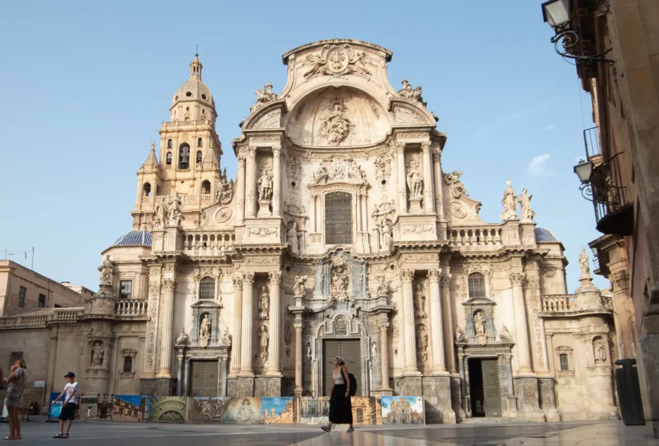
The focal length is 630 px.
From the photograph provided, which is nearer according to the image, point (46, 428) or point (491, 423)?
point (46, 428)

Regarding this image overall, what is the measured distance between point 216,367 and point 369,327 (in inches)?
320

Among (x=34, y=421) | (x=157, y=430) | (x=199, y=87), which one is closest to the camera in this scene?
(x=157, y=430)

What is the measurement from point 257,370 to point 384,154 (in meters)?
13.8

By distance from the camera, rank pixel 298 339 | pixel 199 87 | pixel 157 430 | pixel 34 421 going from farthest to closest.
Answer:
1. pixel 199 87
2. pixel 298 339
3. pixel 34 421
4. pixel 157 430

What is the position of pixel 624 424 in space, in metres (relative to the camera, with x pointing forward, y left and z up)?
(15.87, -7.37, -5.04)

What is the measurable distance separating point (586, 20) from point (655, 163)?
5.02 meters

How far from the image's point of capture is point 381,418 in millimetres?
26922

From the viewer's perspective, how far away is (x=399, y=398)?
27469 mm

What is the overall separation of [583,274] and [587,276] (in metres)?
0.31

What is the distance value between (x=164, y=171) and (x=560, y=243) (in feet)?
144

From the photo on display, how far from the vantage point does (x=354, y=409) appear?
2684cm

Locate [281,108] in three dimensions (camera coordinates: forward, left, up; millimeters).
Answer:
(35500, 2661, 6394)

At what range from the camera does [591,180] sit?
16.2m

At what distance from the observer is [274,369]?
31.1 m

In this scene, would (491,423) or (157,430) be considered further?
(491,423)

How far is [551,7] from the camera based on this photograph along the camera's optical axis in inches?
480

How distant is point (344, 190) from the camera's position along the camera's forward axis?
118 ft

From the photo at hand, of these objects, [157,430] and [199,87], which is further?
[199,87]

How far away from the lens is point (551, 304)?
3291 centimetres

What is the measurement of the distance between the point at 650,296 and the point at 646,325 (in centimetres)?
48

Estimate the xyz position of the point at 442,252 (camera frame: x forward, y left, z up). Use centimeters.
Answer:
(3272, -582, -151)

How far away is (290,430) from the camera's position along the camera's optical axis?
19516 mm
